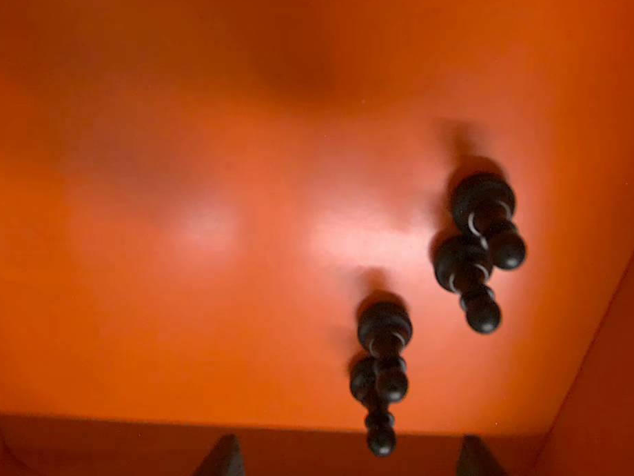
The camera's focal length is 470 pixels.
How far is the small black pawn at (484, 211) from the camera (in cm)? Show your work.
True span ~ 2.2 cm
Edges: (476, 173), (496, 267)
Span in the image = sqrt((496 - 476)**2 + (267 - 173)**2) = 96 px
Distance = focal length * true span / span in the image = 470 * 2.2 / 96 = 10.8 cm
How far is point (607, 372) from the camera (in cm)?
13.2
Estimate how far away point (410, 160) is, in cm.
11.1
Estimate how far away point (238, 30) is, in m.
0.097
